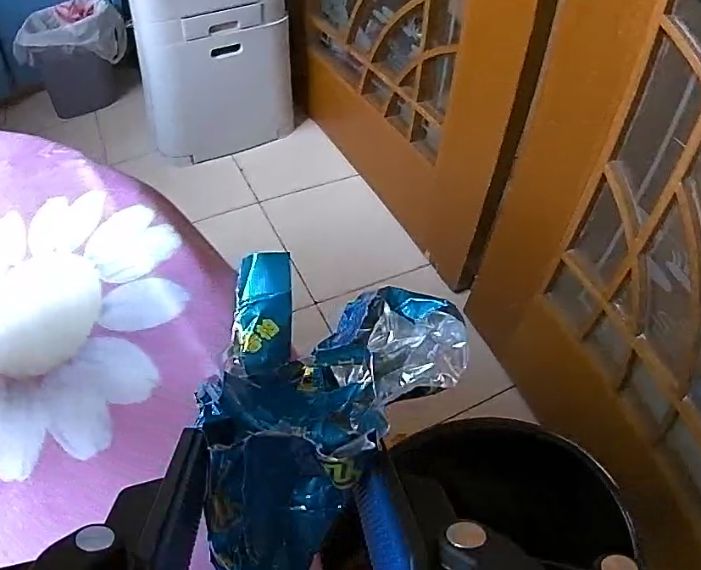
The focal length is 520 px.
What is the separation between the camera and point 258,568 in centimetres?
10.0

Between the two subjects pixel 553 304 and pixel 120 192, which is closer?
pixel 120 192

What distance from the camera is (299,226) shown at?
42.31 inches

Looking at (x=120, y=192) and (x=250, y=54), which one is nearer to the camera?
(x=120, y=192)

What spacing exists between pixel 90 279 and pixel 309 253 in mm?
832

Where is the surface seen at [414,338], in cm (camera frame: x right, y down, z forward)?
(1.5, 1.2, 11.9)

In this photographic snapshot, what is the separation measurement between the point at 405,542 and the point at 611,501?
29.1cm

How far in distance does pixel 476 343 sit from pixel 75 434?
0.825 meters

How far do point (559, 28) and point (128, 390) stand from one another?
1.959 ft

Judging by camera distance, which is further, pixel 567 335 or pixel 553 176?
pixel 567 335

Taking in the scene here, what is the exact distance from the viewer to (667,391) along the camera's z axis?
552 millimetres

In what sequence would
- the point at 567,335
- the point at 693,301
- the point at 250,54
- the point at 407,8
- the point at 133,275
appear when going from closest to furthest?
the point at 133,275, the point at 693,301, the point at 567,335, the point at 407,8, the point at 250,54

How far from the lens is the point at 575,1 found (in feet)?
1.609

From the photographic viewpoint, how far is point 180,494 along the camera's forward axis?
8.7 cm

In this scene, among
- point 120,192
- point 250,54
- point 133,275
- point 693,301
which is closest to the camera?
point 133,275

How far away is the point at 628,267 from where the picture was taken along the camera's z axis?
566 millimetres

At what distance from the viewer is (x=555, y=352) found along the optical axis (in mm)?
744

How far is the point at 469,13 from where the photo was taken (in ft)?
2.155

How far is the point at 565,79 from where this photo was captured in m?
0.558

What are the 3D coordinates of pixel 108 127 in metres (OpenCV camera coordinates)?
(-0.654, -0.444, 1.285)

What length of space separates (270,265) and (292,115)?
1182mm

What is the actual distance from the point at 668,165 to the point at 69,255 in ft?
1.834

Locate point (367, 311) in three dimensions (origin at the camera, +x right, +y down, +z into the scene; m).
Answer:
(0.004, 0.006, 0.127)
